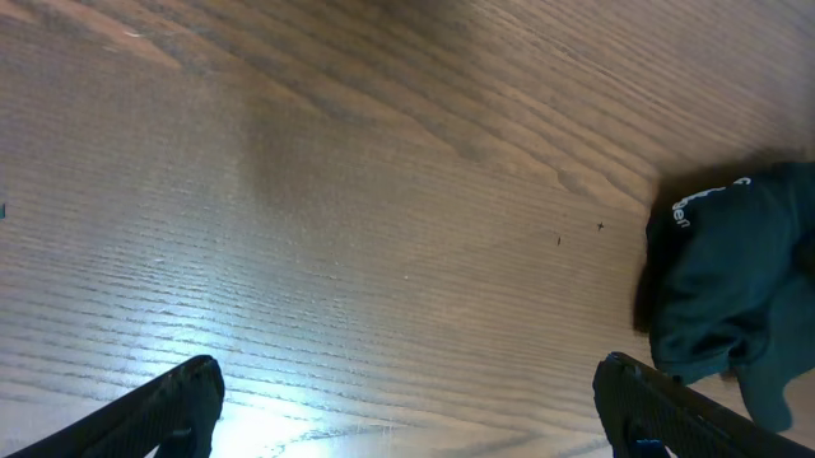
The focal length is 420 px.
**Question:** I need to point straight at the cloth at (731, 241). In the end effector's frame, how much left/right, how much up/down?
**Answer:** right: 23.4 centimeters, then down: 6.6 centimeters

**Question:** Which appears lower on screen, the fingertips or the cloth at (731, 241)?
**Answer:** the fingertips

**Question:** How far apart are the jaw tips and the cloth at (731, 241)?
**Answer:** 31.1 centimeters

